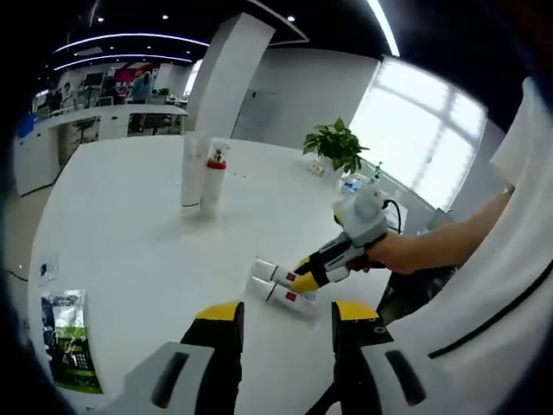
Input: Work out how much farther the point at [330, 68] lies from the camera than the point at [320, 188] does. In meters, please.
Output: 1.19 m
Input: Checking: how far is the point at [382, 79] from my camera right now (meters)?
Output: 1.71 m
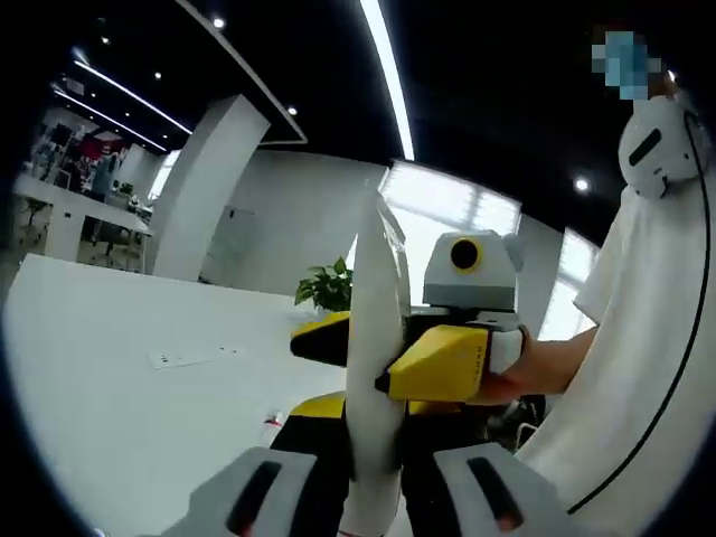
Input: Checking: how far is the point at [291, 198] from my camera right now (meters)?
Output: 2.91 m
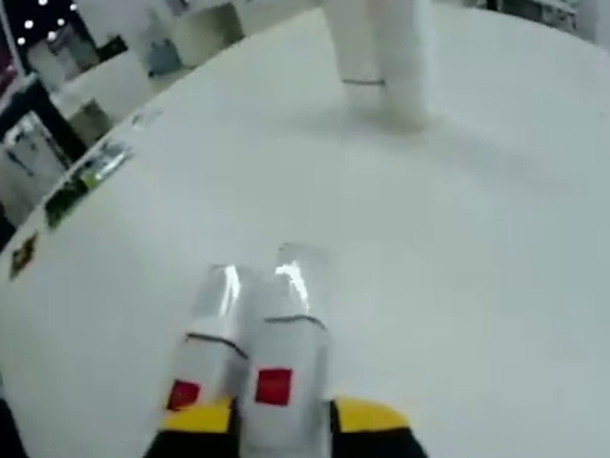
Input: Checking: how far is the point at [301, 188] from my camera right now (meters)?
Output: 0.22 m
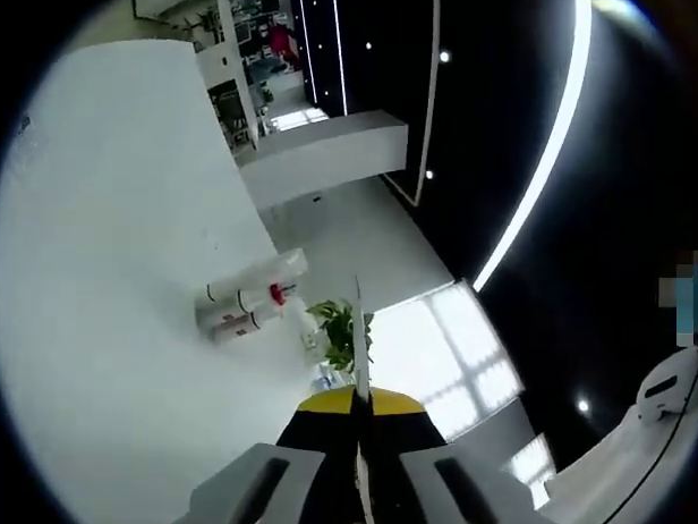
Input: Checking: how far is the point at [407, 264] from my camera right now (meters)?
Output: 3.03 m
